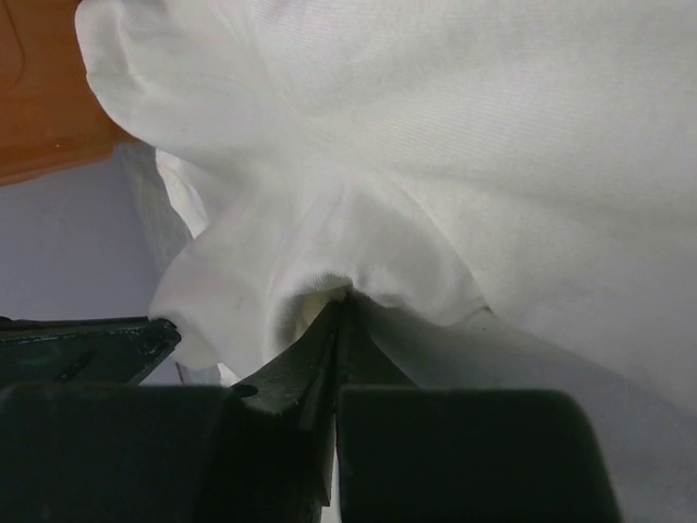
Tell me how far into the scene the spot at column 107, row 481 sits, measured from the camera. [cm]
2.9 centimeters
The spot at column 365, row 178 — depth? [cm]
10.0 centimeters
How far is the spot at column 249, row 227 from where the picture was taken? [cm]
17.2 centimeters
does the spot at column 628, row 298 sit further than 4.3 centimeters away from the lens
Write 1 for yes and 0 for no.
1
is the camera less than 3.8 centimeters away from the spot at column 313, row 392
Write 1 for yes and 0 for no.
0
